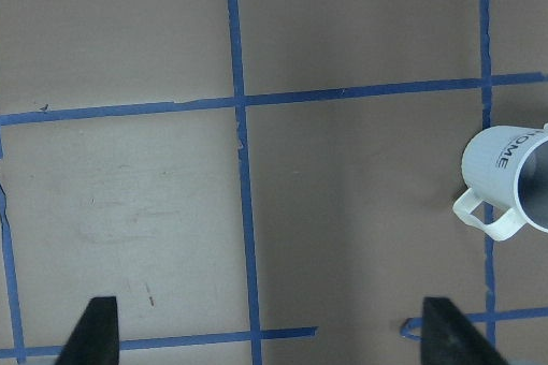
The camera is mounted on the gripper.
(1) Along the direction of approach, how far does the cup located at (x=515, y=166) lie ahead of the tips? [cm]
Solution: Approximately 24.0 centimeters.
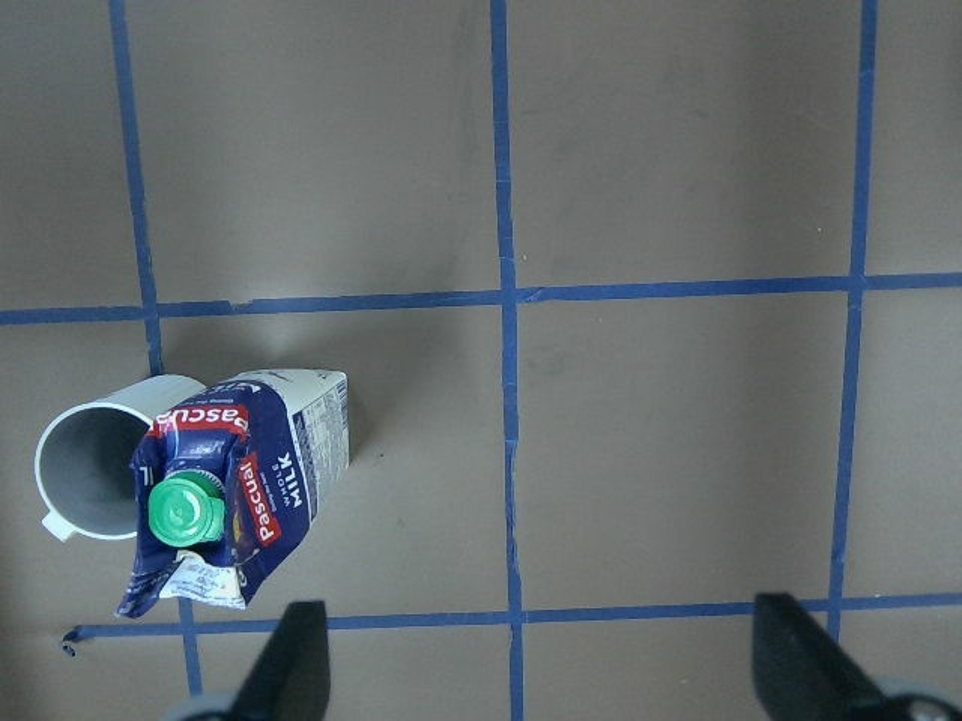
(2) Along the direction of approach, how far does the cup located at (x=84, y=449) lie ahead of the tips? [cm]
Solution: Approximately 27.7 centimeters.
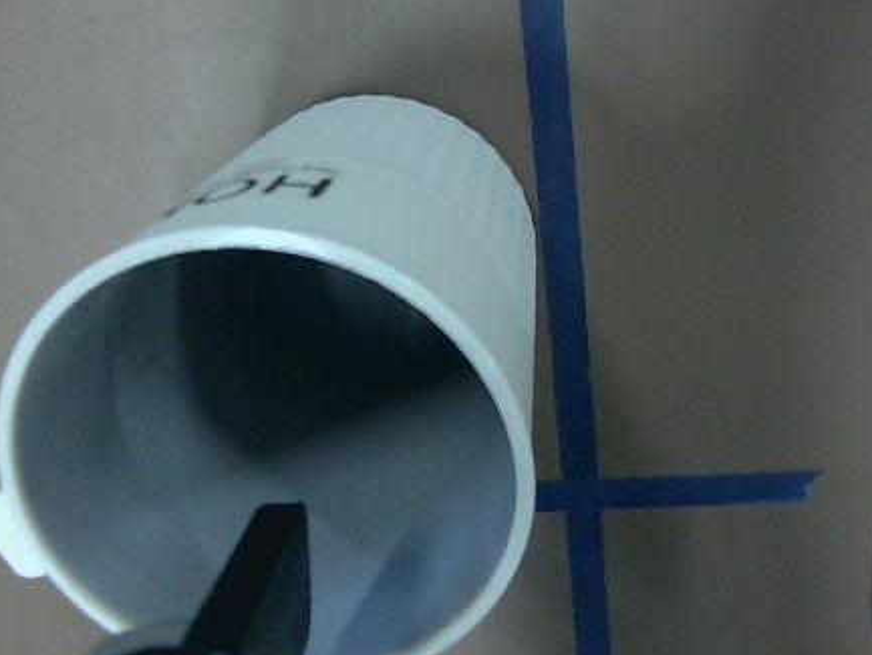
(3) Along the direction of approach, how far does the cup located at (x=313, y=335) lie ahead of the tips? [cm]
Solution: Approximately 8.3 centimeters.
